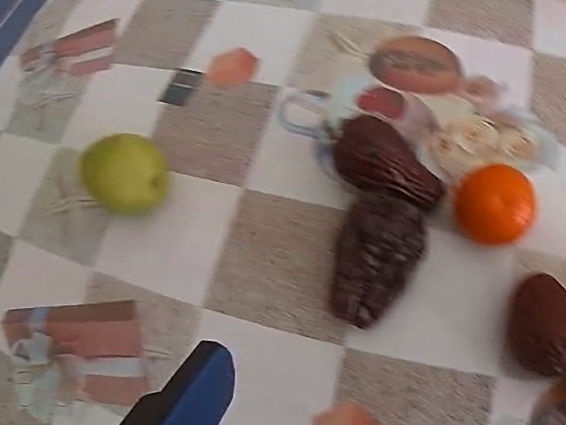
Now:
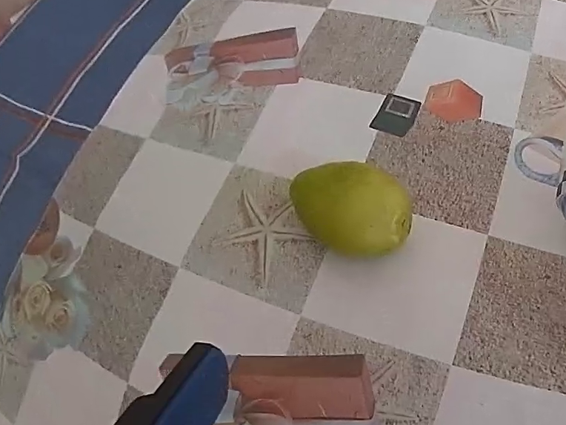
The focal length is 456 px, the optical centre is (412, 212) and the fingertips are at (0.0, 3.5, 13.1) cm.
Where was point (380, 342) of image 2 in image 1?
[148, 289]
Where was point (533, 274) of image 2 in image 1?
[281, 221]
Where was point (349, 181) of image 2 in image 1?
[107, 148]
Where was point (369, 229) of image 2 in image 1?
[125, 189]
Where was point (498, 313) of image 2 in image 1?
[244, 259]
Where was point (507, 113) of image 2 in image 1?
[279, 72]
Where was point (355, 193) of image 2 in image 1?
[110, 158]
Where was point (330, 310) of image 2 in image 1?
[113, 264]
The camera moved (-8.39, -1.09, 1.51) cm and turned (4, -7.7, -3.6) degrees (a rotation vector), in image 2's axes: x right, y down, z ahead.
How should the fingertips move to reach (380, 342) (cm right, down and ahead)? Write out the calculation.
Same point in image 1: (148, 289)
Lens distortion: too large to triangulate
Depth ≈ 17.5 cm
Right of the camera = (x - centre x) × depth / focal length = (380 - 412) × 17.5 / 456 = -1.2 cm
Down from the camera = (y - centre y) × depth / focal length = (342 - 212) × 17.5 / 456 = 5.0 cm
Offset = (right, down, depth) - fingertips = (-1.2, 5.0, 17.5) - (0.0, 3.5, 13.1) = (-1.2, 1.5, 4.4) cm
Is that point where the fingertips would close? no
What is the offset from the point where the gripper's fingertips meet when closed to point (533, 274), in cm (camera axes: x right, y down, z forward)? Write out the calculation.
Same point in image 1: (281, 221)
Lens distortion: small
Without the rotation = (281, 221) rotated by (-4, 7.7, 3.6) degrees = (344, 246)
Shift in x = 344 - 533 = -189 px
Pixels from centre = 344 - 412 = -68 px
Depth = (focal length × move right - pixels from centre × move ahead) / shift = (456 × (-8.39) - (-68) × 1.51) / (-189) = (-3825.84 - (-102.68)) / (-189) = -3723.16 / (-189) = 19.7 cm
Right of the camera ≈ 5.4 cm
Down from the camera ≈ 2.7 cm
Offset = (right, down, depth) - fingertips = (5.4, 2.7, 19.7) - (0.0, 3.5, 13.1) = (5.4, -0.8, 6.6) cm
Is that point where the fingertips would close? no
